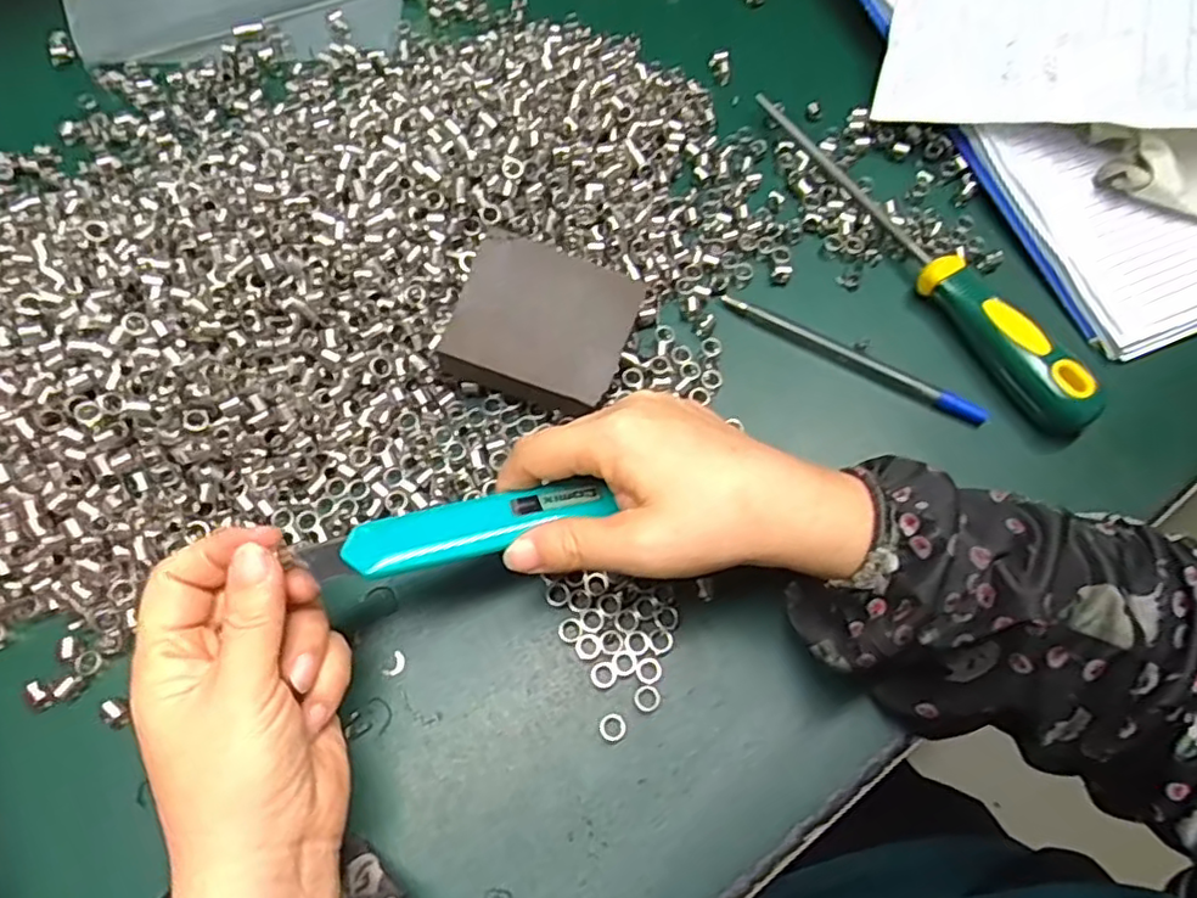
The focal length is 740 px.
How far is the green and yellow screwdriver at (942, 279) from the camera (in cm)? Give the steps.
Edge pixels: (759, 95), (1089, 425)
Actual span across the line of sight ≈ 24.3 cm
Span in pixels = √((1089 - 759)² + (425 - 95)²) = 467 px
Distance = focal length · actual span / span in pixels = 740 · 24.3 / 467 = 38.5 cm
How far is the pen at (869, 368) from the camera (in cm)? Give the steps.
Edge pixels: (720, 295), (987, 421)
Actual span across the line of sight ≈ 14.9 cm
Span in pixels = √((987 - 720)² + (421 - 295)²) = 295 px
Distance = focal length · actual span / span in pixels = 740 · 14.9 / 295 = 37.4 cm
